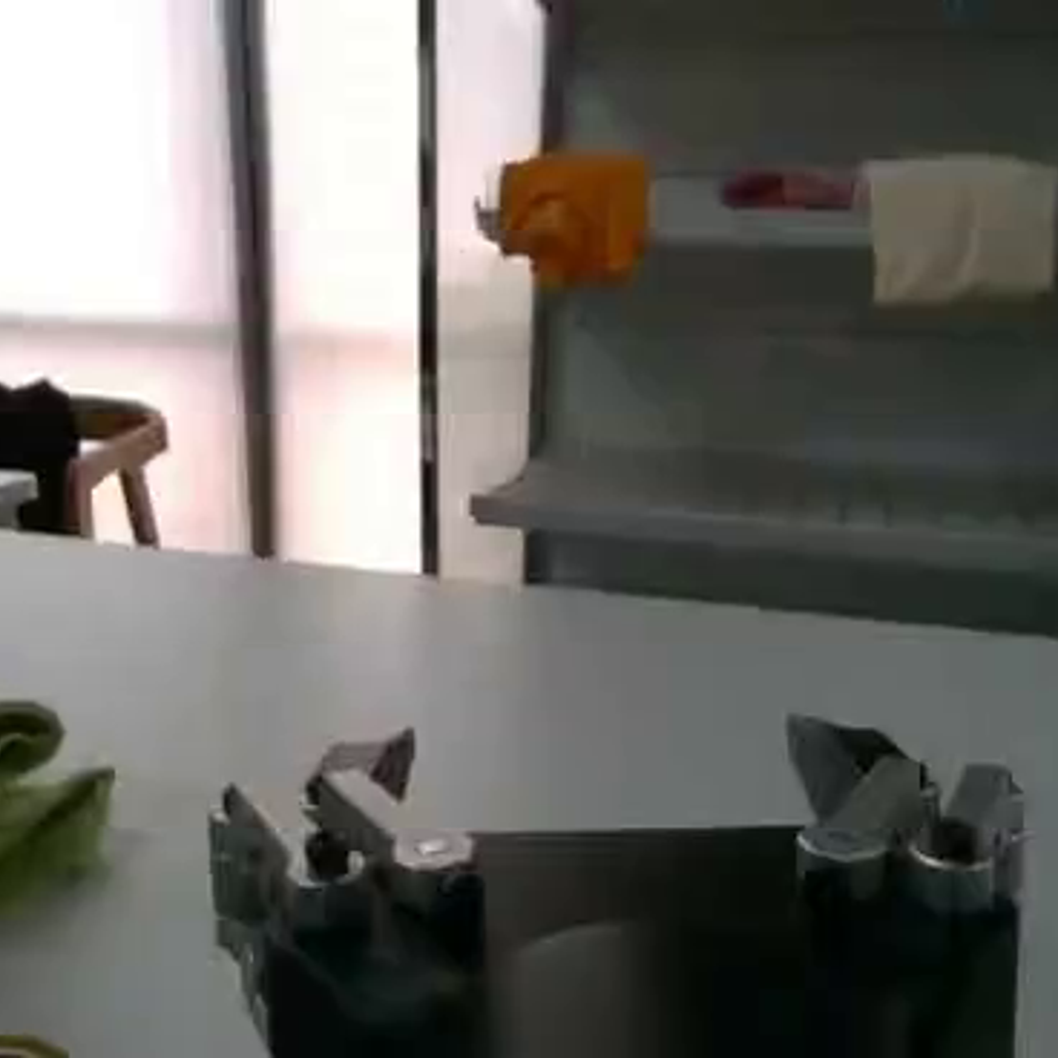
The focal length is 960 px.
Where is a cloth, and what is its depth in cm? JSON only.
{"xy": [961, 211], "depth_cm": 104.3}
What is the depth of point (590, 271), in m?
1.140
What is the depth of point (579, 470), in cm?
141.1
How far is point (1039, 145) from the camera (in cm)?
135.3
